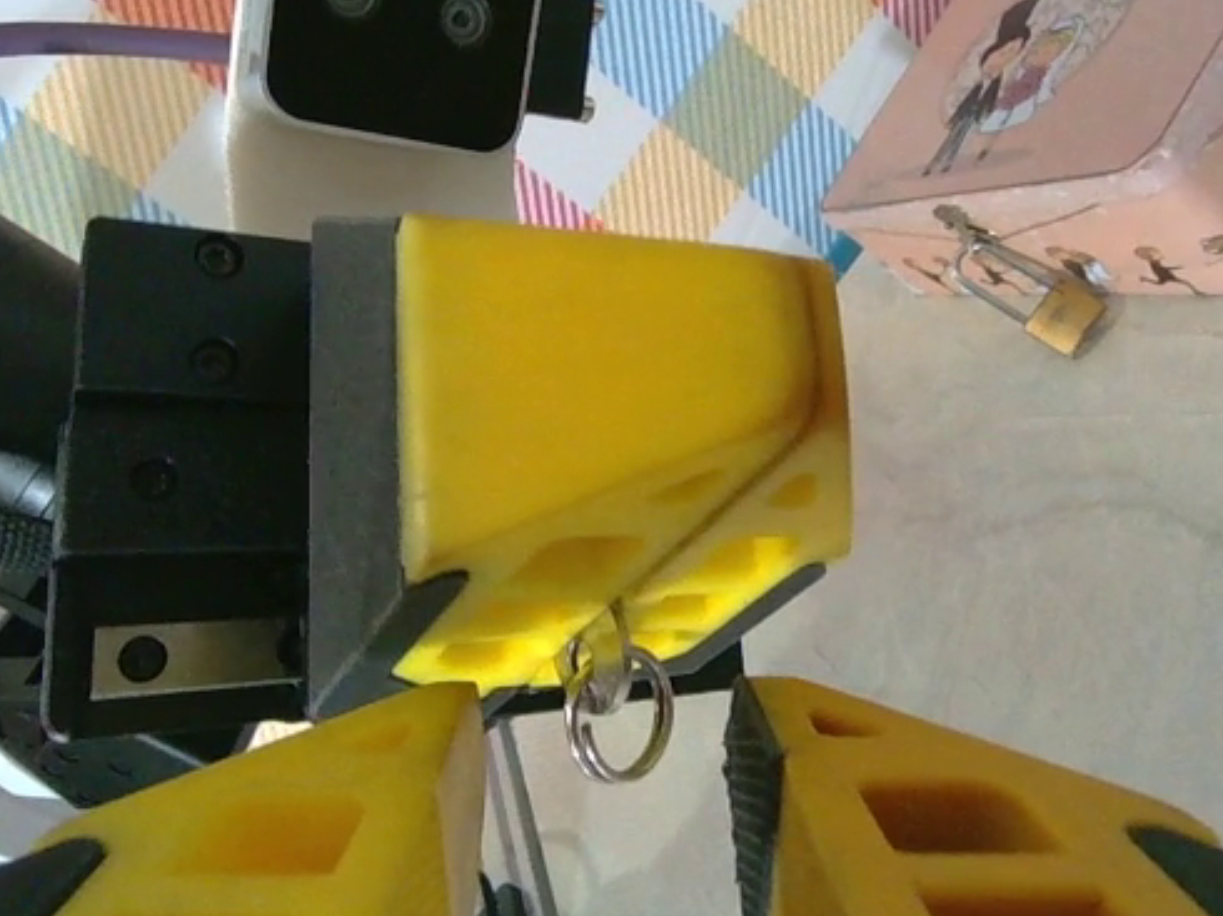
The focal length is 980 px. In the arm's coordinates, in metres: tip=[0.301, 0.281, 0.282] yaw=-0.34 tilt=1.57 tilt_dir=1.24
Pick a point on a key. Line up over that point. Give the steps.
Key: pixel (605, 640)
Going straight down, the gripper lands at: (608, 732)
Gap right in the image ≈ 0.002 m
Gap up in the image ≈ 0.010 m
Image right, in the arm's axes = (cos(yaw), sin(yaw)) = (cos(-0.34), sin(-0.34)) = (0.943, -0.333)
Image up, in the arm's axes = (-sin(yaw), cos(yaw)) = (0.333, 0.943)
Move = gap right · image right + gap up · image up = 0.002 · (0.943, -0.333) + 0.010 · (0.333, 0.943) = (0.005, 0.009) m
New position = tip + move = (0.301, 0.281) + (0.005, 0.009) = (0.306, 0.290) m
Length of the move = √(0.005² + 0.009²) = 0.010 m
Lined up before moving (within 0.02 m)? 0.010 < 0.02, so yes
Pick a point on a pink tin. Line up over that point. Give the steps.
Pink tin: pixel (1104, 108)
Going straight down, the gripper lands at: (608, 732)
Gap right in the image ≈ 0.126 m
Gap up in the image ≈ 0.353 m
Image right, in the arm's axes = (cos(yaw), sin(yaw)) = (cos(-0.34), sin(-0.34)) = (0.943, -0.333)
Image up, in the arm's axes = (-sin(yaw), cos(yaw)) = (0.333, 0.943)
Move = gap right · image right + gap up · image up = 0.126 · (0.943, -0.333) + 0.353 · (0.333, 0.943) = (0.236, 0.291) m
New position = tip + move = (0.301, 0.281) + (0.236, 0.291) = (0.537, 0.572) m
Length of the move = √(0.236² + 0.291²) = 0.375 m
Lined up before moving (within 0.02 m)? 0.375 ≥ 0.02, so no
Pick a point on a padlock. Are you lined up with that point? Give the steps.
Padlock: pixel (1049, 303)
Going straight down, the gripper lands at: (608, 732)
Gap right in the image ≈ 0.055 m
Gap up in the image ≈ 0.365 m
Image right, in the arm's axes = (cos(yaw), sin(yaw)) = (cos(-0.34), sin(-0.34)) = (0.943, -0.333)
Image up, in the arm's axes = (-sin(yaw), cos(yaw)) = (0.333, 0.943)
Move = gap right · image right + gap up · image up = 0.055 · (0.943, -0.333) + 0.365 · (0.333, 0.943) = (0.173, 0.326) m
New position = tip + move = (0.301, 0.281) + (0.173, 0.326) = (0.474, 0.607) m
Length of the move = √(0.173² + 0.326²) = 0.369 m
Lined up (within 0.02 m)? 0.369 ≥ 0.02, so no
